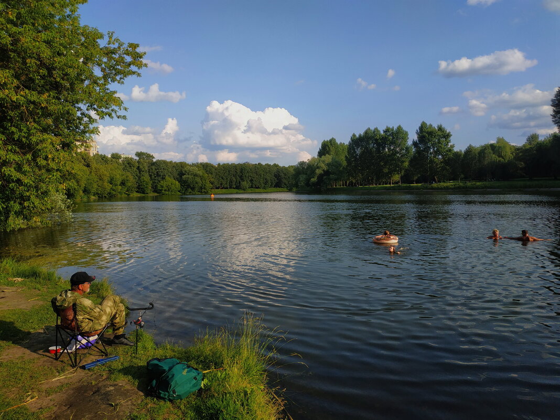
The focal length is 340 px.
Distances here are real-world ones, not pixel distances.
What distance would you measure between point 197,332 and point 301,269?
825 cm

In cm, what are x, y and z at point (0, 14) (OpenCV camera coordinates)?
(-993, -696, 1202)

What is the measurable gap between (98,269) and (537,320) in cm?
1910

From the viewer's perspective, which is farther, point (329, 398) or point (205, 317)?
point (205, 317)

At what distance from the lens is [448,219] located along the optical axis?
3528 cm

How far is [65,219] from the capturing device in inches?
1500

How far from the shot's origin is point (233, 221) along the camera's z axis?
135 ft

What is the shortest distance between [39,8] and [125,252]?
14.4 m

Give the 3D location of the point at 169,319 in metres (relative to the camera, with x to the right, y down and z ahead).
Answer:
(-3.52, 3.48, 10.73)

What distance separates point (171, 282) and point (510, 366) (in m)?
12.8

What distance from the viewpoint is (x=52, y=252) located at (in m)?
22.9

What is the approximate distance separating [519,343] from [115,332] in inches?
406

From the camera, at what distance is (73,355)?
23.6 ft

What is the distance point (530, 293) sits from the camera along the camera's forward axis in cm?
1261

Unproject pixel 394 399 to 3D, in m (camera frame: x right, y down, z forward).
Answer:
(2.20, 3.65, 6.49)

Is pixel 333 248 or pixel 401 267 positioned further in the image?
pixel 333 248

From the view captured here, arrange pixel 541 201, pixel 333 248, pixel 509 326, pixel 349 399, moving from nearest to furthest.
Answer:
1. pixel 349 399
2. pixel 509 326
3. pixel 333 248
4. pixel 541 201

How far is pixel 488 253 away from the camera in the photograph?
19.5 meters

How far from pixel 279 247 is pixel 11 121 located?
15809mm

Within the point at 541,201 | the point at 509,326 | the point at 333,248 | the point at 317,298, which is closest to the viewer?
the point at 509,326

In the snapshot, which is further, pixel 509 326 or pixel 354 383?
pixel 509 326

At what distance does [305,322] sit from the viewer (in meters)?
10.4

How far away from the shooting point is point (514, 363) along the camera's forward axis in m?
7.84
